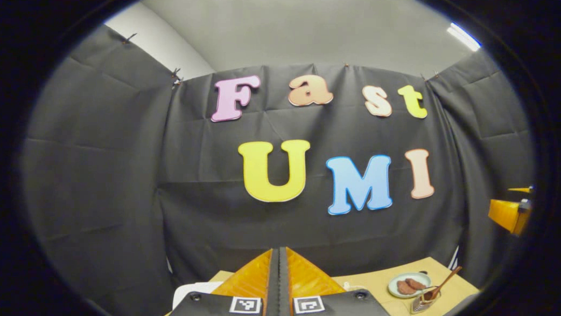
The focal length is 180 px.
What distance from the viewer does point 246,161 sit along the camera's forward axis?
862 millimetres

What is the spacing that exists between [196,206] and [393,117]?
128.2cm

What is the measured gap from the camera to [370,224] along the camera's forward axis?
0.74 meters

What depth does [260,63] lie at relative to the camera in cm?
245.5

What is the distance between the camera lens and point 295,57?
2.25 meters

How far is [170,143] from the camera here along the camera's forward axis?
0.91 m

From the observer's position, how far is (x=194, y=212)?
0.81 metres

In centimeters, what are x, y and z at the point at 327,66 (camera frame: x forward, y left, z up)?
(100.5, -32.5, 72.9)

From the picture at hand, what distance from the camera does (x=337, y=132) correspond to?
0.87 meters

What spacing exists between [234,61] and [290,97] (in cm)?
224.0

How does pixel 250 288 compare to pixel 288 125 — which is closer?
pixel 250 288

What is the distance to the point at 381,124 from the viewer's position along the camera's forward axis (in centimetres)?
85.4

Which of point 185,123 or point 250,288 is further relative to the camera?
point 185,123

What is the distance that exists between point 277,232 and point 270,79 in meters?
1.03

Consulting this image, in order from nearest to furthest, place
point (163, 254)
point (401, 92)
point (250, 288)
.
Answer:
1. point (250, 288)
2. point (163, 254)
3. point (401, 92)

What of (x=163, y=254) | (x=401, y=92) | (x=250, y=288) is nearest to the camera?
(x=250, y=288)

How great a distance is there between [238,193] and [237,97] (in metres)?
0.66

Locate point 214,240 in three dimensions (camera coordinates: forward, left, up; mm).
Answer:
(782, 359, -499)

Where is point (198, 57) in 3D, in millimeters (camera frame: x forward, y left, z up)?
(2145, 1326, 1925)

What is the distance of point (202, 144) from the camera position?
0.92 metres

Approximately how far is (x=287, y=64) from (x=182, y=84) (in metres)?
0.80

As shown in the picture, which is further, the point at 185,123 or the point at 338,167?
the point at 185,123

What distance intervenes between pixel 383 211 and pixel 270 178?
0.64m
